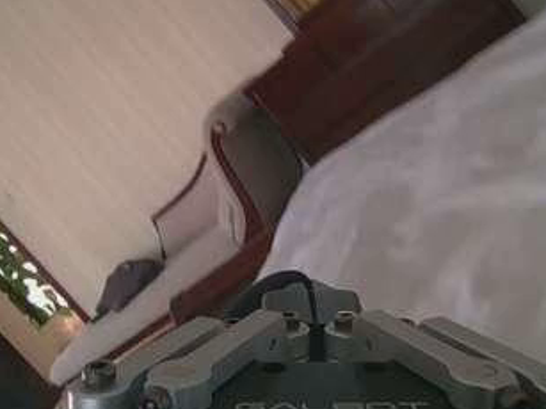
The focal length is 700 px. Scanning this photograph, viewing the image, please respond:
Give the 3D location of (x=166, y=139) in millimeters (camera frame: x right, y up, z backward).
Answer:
(-598, 370, -3905)

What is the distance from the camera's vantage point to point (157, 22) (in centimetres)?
362.4

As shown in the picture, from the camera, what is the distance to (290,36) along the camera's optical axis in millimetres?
3459

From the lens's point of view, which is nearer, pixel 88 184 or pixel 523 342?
pixel 523 342

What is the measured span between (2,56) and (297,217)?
3098 millimetres

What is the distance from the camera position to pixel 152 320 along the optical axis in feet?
11.564

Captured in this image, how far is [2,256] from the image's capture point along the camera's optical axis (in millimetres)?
4813

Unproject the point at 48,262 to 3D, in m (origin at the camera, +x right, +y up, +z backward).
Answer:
(-1.427, -0.362, -4.490)

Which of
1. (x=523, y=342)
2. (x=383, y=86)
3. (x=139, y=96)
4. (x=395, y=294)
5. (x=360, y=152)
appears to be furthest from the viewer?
(x=139, y=96)

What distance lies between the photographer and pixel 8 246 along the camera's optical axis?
4761mm

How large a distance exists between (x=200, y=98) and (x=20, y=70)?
110.3 centimetres

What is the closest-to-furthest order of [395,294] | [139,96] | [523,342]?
[523,342] → [395,294] → [139,96]

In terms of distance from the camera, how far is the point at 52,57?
387.7cm

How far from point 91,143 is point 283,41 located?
1.325 m

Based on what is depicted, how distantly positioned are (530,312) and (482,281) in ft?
0.321

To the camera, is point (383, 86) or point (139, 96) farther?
point (139, 96)

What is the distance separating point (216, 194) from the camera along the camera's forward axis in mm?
3817

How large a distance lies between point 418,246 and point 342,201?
0.406 metres

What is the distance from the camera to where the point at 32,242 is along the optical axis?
4.459 meters

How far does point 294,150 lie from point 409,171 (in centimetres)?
238.3

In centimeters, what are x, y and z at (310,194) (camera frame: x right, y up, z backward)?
(8.1, 2.4, -152.4)

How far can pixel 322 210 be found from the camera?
4.362ft
